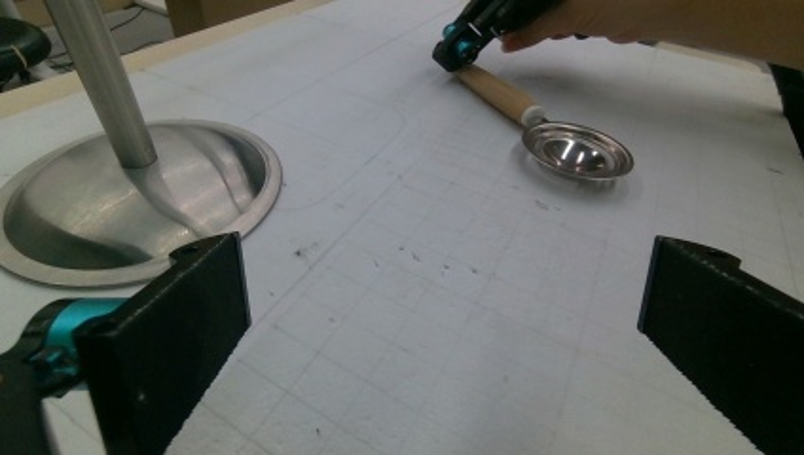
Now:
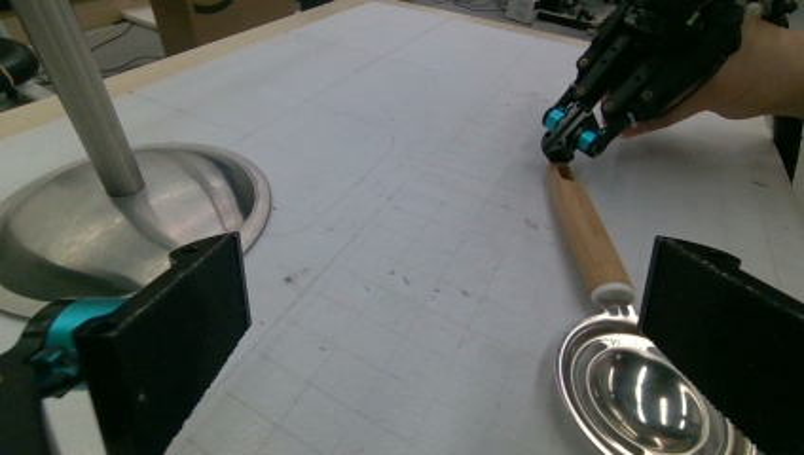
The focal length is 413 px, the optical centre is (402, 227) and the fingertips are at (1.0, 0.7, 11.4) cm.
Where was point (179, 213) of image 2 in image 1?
[190, 186]
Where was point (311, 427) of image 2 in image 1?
[321, 394]
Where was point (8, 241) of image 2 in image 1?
[24, 211]
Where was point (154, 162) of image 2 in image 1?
[166, 136]
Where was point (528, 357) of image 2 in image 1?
[535, 333]
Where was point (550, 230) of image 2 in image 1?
[560, 211]
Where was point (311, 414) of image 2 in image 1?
[321, 381]
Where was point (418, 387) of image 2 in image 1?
[426, 359]
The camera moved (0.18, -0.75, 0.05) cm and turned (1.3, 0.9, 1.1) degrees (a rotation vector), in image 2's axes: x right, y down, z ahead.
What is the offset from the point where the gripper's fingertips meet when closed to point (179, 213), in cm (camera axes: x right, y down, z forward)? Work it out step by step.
Same point in image 1: (190, 186)
Lens distortion: small
Without the rotation = (190, 186) rotated by (-1.3, -0.9, -1.1) degrees = (181, 199)
Disparity in y = 199 − 213 = -14 px
Pixels from centre = 199 − 227 = -28 px
Depth = (focal length × move down − pixels from centre × move ahead) / disparity = (413 × (-0.75) − (-28) × 0.05) / (-14) = (-309.75 − (-1.4)) / (-14) = -308.35 / (-14) = 22.0 cm
Right of the camera = (x − centre x) × depth / focal length = (179 − 402) × 22.0 / 413 = -11.9 cm
Down from the camera = (y − centre y) × depth / focal length = (213 − 227) × 22.0 / 413 = -0.7 cm
Offset = (right, down, depth) − fingertips = (-11.9, -0.7, 22.0) − (1.0, 0.7, 11.4) = (-12.9, -1.4, 10.6) cm
Between the fingers? no
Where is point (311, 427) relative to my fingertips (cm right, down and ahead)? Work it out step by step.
Same point in image 1: (321, 394)
Lens distortion: small
Without the rotation = (321, 394) rotated by (-1.3, -0.9, -1.1) degrees = (317, 407)
Disparity in y = 407 − 427 = -20 px
Pixels from centre = 407 − 227 = 180 px
Depth = (focal length × move down − pixels from centre × move ahead) / disparity = (413 × (-0.75) − 180 × 0.05) / (-20) = (-309.75 − 9) / (-20) = -318.75 / (-20) = 15.9 cm
Right of the camera = (x − centre x) × depth / focal length = (311 − 402) × 15.9 / 413 = -3.5 cm
Down from the camera = (y − centre y) × depth / focal length = (427 − 227) × 15.9 / 413 = 7.7 cm
Offset = (right, down, depth) − fingertips = (-3.5, 7.7, 15.9) − (1.0, 0.7, 11.4) = (-4.5, 7.0, 4.5) cm
Between the fingers? no
